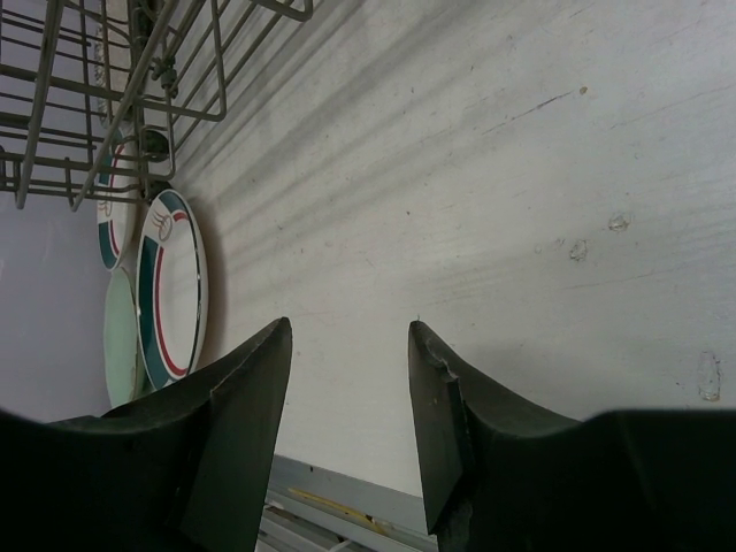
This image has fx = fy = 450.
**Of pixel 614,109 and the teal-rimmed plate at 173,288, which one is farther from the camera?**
Farther: the teal-rimmed plate at 173,288

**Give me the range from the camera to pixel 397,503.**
It's roughly 230 mm from the lens.

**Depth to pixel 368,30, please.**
239 mm, roughly.

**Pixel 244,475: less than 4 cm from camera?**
no

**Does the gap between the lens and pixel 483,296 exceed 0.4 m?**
no

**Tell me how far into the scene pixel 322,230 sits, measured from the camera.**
About 271 mm from the camera.

